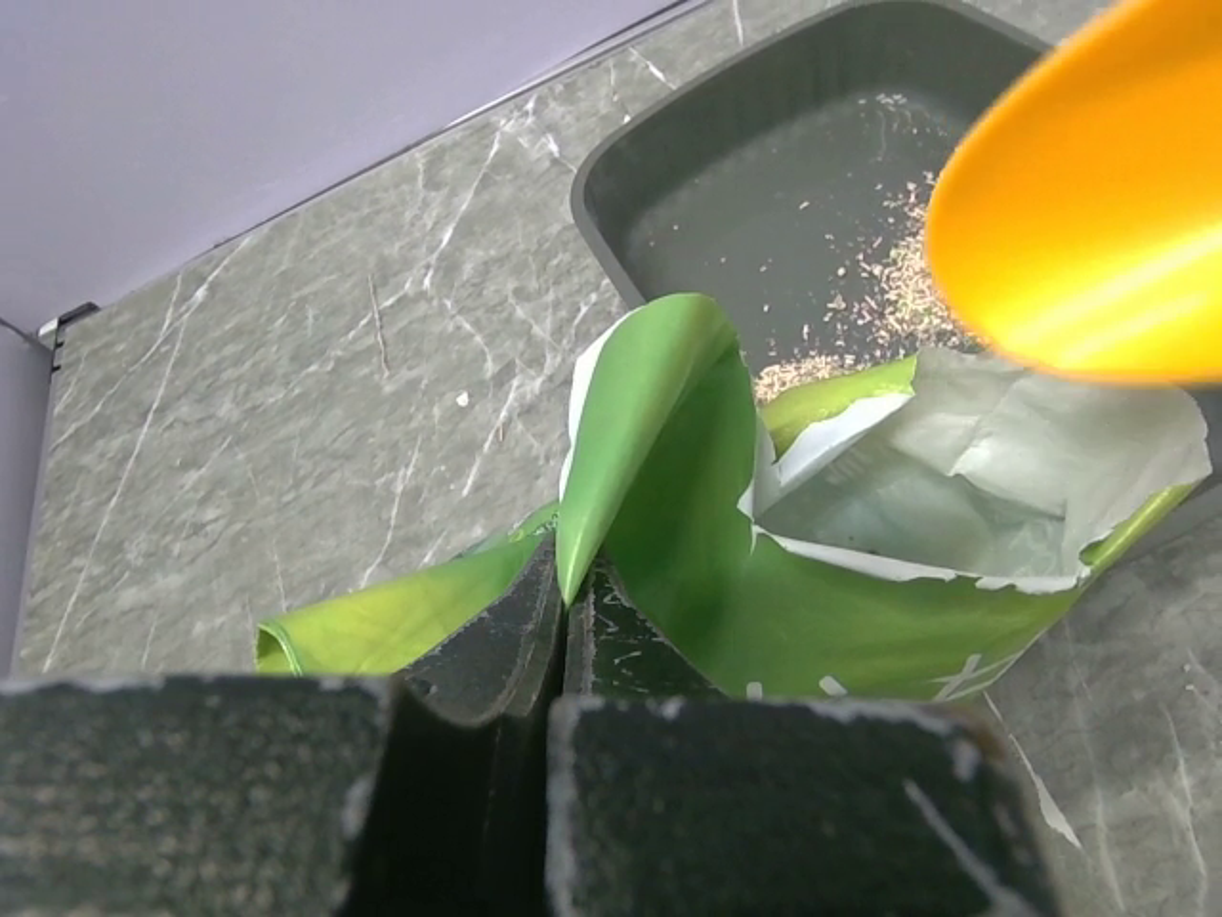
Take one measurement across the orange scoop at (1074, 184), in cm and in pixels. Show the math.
Actual size ≈ 4.9 cm
Endpoints: (1074, 37), (1074, 375)
Size in the image = 375 − 37 = 338 px
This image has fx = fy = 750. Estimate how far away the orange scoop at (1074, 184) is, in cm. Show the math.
Depth = focal length × actual size / size in the image = 750 × 4.9 / 338 = 10.9 cm
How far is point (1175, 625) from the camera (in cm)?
29.8
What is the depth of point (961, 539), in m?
0.186
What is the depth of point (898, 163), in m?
0.452
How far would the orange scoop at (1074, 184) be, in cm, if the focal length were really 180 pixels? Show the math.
Depth = focal length × actual size / size in the image = 180 × 4.9 / 338 = 2.6 cm
